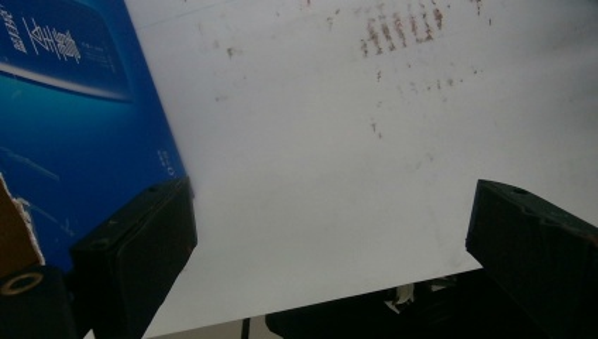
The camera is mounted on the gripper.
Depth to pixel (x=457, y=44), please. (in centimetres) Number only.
26.3
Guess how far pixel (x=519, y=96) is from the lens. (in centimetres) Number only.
26.9
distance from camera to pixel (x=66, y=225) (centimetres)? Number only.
14.8
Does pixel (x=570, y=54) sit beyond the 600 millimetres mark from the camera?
No.
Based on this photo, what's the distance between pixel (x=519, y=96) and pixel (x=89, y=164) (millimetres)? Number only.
335
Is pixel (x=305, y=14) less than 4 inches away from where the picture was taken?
No.
